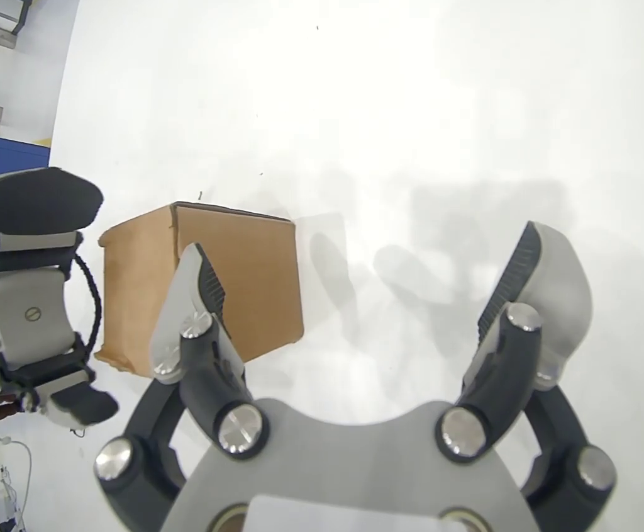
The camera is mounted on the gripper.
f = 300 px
<question>Is the distance from the camera to the point at (508,311) smaller than the distance from the camera to the point at (398,158)? Return a boolean.</question>
<answer>True</answer>
<question>farther from camera: the point at (410,106) than the point at (307,176)? Return a boolean.</question>
<answer>False</answer>
<question>Please tell me whether the point at (423,16) or the point at (143,397) is farther from the camera.</question>
<answer>point at (423,16)</answer>
<question>I'm checking: the point at (296,190) further than 13 centimeters from the camera? Return a boolean.</question>
<answer>True</answer>
